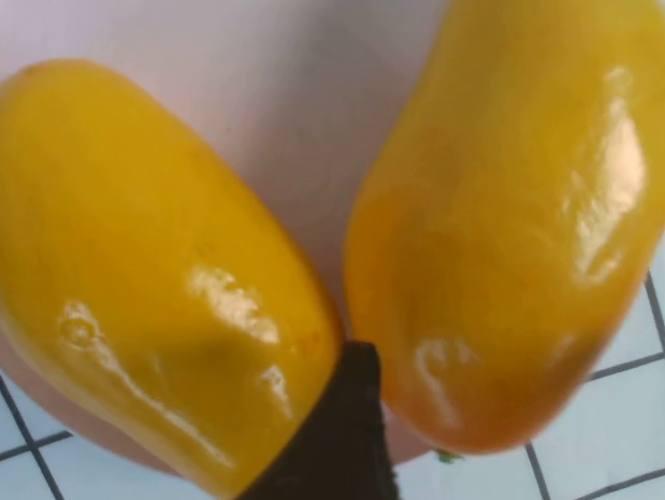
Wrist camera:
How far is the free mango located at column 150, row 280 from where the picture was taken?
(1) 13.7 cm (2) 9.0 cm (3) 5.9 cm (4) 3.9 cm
(1) 13.7 cm

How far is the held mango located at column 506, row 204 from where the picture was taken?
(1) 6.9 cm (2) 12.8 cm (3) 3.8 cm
(2) 12.8 cm

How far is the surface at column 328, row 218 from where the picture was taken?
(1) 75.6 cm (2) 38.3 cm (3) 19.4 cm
(3) 19.4 cm

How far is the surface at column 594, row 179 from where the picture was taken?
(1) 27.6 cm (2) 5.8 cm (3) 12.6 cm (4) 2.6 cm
(3) 12.6 cm

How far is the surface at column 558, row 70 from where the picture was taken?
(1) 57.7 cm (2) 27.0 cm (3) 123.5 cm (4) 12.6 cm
(4) 12.6 cm

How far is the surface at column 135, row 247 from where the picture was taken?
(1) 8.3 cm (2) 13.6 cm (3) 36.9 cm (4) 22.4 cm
(2) 13.6 cm

